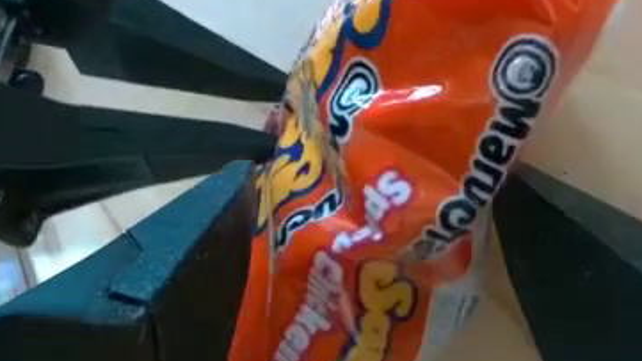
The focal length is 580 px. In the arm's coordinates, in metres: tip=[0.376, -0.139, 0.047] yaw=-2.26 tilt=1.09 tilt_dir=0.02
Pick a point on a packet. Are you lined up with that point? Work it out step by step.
Packet: pixel (443, 80)
Spot straight below the gripper: (389, 194)
Error right in the image ≈ 0.025 m
Error up in the image ≈ 0.012 m
Image right, in the arm's axes = (cos(yaw), sin(yaw)) = (cos(-2.26), sin(-2.26)) = (-0.636, -0.772)
Image up, in the arm's axes = (-sin(yaw), cos(yaw)) = (0.772, -0.636)
Move = error right * image right + error up * image up = 0.025 * (-0.636, -0.772) + 0.012 * (0.772, -0.636) = (-0.007, -0.027) m
Target = tip + move = (0.376, -0.139) + (-0.007, -0.027) = (0.369, -0.166) m
Distance to move = sqrt((-0.007)^2 + (-0.027)^2) = 0.028 m
Lined up (within 0.02 m)? 0.028 >= 0.02, so no
